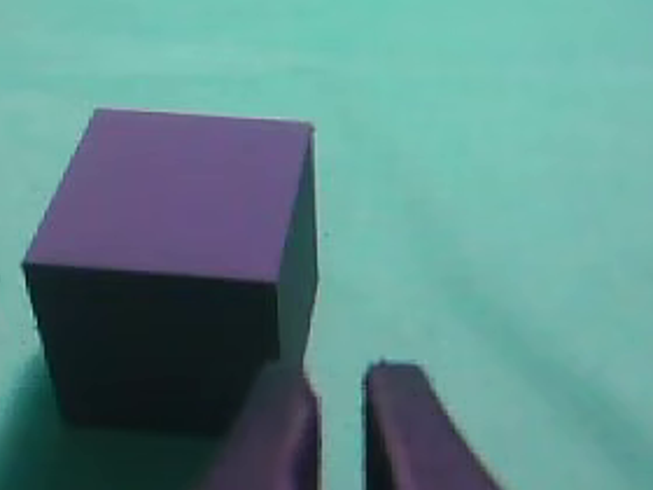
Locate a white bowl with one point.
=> This image doesn't seem to have a white bowl in it.
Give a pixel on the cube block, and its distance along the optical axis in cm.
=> (176, 260), 25 cm
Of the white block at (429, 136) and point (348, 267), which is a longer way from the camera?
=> I don't see a white block.
